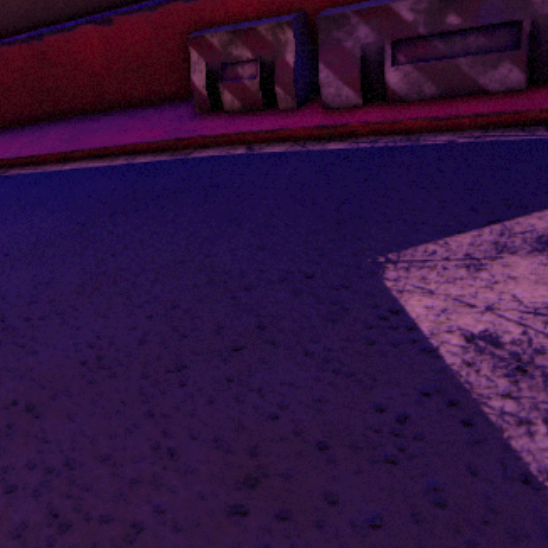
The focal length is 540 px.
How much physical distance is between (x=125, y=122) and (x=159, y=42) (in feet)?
3.77

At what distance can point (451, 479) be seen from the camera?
6.96ft

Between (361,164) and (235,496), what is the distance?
3.26 meters

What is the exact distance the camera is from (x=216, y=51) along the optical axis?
20.5 ft

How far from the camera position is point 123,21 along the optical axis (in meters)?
7.14

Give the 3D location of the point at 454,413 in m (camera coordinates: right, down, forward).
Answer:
(0.74, 0.59, 2.37)

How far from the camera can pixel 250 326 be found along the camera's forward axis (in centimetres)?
312

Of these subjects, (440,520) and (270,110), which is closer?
(440,520)

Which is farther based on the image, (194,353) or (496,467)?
(194,353)

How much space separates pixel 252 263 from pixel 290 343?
917 millimetres

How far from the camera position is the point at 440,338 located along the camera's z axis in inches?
109

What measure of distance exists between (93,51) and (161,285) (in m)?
5.37

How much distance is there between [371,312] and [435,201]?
1.30 metres

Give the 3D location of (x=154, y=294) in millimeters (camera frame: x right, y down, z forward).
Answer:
(-830, 139, 3610)

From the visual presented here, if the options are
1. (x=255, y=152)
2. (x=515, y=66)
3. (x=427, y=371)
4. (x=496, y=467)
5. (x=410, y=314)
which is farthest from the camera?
(x=255, y=152)

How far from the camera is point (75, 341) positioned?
3312 mm

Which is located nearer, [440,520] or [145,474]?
[440,520]

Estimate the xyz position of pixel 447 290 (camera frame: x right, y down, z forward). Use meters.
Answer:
(0.92, 0.09, 3.08)

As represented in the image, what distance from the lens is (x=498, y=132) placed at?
4716mm

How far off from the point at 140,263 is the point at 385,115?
2747mm

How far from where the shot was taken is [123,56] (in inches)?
293

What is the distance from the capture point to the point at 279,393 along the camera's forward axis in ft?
8.65

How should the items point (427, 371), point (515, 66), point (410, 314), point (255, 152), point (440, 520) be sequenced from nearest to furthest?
1. point (440, 520)
2. point (427, 371)
3. point (410, 314)
4. point (515, 66)
5. point (255, 152)
